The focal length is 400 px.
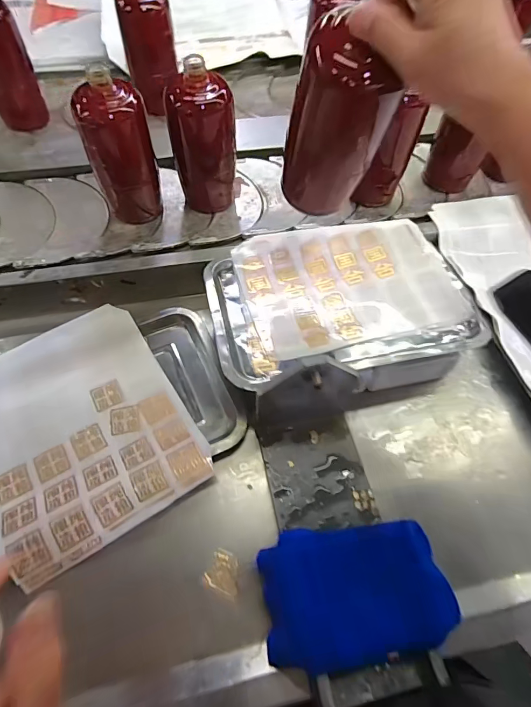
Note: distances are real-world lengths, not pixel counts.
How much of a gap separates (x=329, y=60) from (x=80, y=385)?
401 mm

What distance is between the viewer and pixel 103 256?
0.527 m

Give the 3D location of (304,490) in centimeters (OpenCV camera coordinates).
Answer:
(3.9, 13.8, 40.1)

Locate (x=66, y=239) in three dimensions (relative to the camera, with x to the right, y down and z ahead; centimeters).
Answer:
(-27.3, -15.7, 54.7)

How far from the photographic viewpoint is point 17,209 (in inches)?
22.54

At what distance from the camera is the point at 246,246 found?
0.509 meters

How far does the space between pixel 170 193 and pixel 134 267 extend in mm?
151

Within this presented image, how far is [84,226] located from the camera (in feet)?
1.845

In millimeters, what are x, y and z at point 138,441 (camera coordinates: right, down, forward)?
(-138, 96, 435)

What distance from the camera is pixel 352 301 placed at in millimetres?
489

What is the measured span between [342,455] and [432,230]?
365 millimetres

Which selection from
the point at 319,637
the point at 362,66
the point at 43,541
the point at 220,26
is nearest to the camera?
the point at 362,66

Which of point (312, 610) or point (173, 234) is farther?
point (173, 234)

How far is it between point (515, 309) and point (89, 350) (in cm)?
43.3

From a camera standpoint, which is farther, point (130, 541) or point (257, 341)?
point (257, 341)

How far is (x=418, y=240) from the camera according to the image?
1.737 ft

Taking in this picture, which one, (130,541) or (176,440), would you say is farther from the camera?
(176,440)

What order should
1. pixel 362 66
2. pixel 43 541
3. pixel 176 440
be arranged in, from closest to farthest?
pixel 362 66, pixel 43 541, pixel 176 440

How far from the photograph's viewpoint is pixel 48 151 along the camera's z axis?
61.3cm

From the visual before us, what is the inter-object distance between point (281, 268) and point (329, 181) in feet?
0.445

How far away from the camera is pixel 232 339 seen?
0.445 m

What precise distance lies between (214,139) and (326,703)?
0.578 m

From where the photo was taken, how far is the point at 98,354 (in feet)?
1.568
